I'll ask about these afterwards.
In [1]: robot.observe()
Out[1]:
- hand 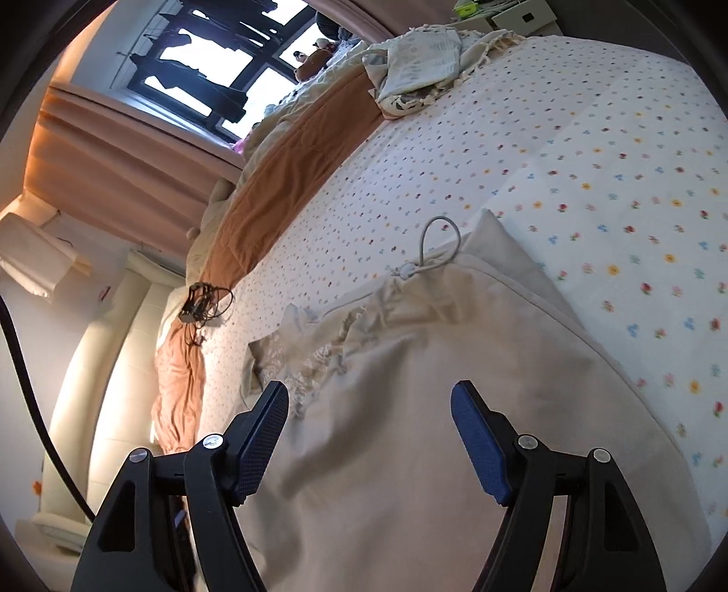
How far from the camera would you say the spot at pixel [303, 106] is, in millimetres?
655 mm
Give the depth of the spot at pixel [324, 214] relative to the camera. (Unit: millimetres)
536 mm
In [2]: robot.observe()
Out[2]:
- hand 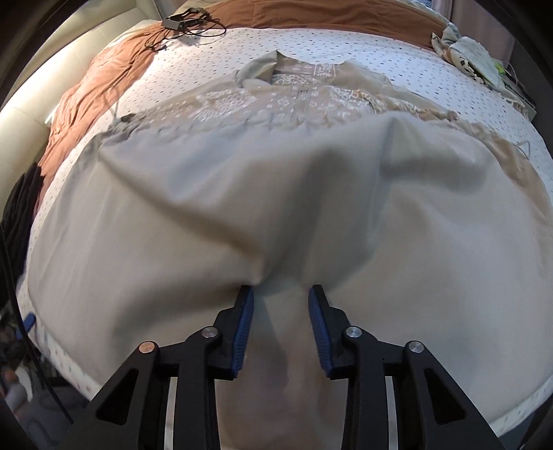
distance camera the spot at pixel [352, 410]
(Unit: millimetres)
42 mm
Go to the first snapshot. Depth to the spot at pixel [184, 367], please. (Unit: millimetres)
866 mm
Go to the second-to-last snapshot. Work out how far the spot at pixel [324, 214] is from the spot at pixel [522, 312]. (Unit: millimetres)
467 mm
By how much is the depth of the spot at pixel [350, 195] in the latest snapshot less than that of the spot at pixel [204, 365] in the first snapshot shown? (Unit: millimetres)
709 mm
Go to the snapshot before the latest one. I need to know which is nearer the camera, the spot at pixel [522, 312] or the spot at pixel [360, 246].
The spot at pixel [522, 312]
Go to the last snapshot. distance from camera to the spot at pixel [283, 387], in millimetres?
96 mm
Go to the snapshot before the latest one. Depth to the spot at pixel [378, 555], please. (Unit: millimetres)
147 mm
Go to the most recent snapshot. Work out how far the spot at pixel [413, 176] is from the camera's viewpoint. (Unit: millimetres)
132 mm
